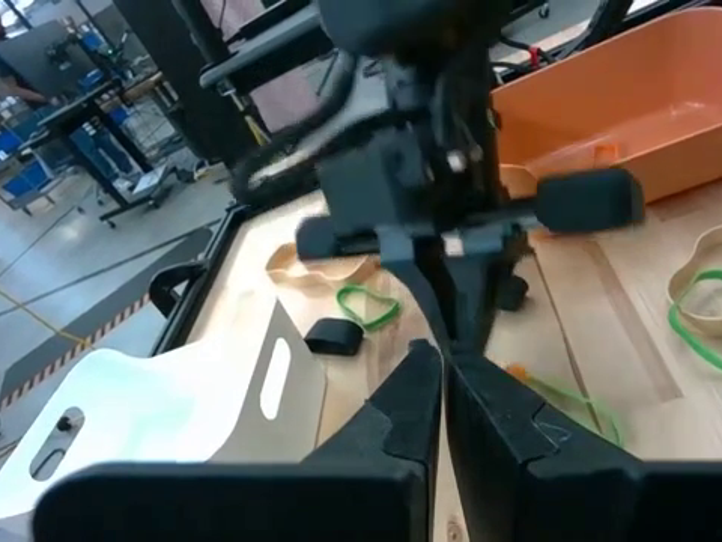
The camera sees the point at (45, 41) at a depth of 355.0cm.
The camera sees the point at (139, 517) at a depth of 3.7cm.
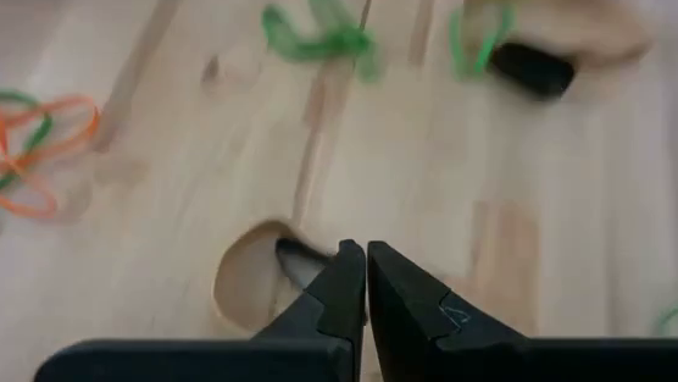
The camera sees the point at (31, 94) at a depth of 21.0cm.
The camera sees the point at (244, 254) at a depth of 20.4cm.
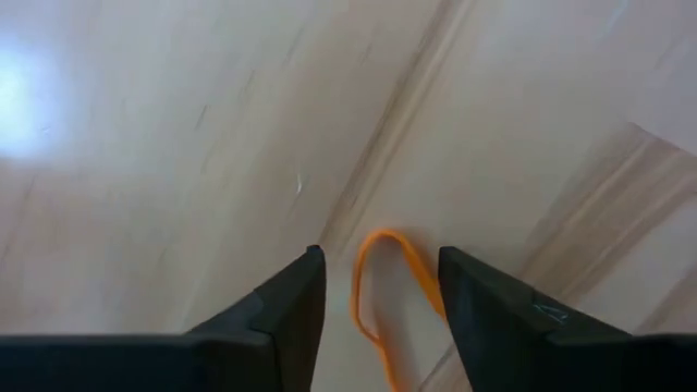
The camera sees the point at (486, 237) at a depth of 10.8cm.
The camera sees the point at (433, 235) at a depth of 11.0cm.
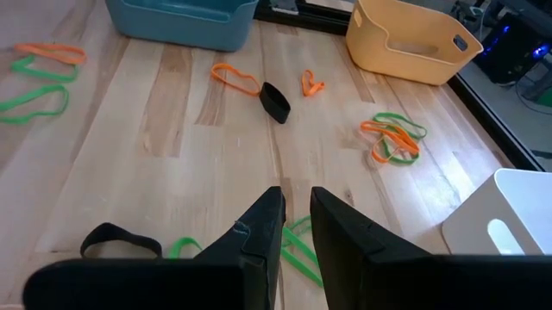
The camera sees the point at (120, 233) at a depth of 20.1cm.
The camera sees the point at (185, 92) at a depth of 33.6cm.
